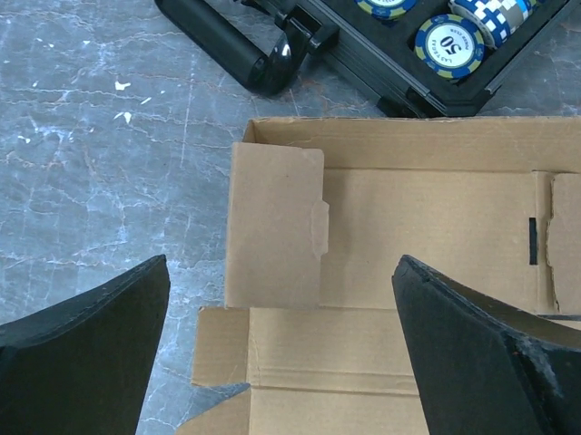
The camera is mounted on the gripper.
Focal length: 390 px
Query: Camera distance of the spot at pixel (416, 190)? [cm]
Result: Around 25.7 cm
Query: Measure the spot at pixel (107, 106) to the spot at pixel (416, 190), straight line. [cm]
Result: Around 22.2 cm
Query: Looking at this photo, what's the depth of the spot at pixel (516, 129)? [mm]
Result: Around 215 mm
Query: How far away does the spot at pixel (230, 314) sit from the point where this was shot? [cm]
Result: Around 24.7 cm
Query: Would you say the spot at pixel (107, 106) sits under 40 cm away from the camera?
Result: Yep
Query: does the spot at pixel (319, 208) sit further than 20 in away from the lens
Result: Nope
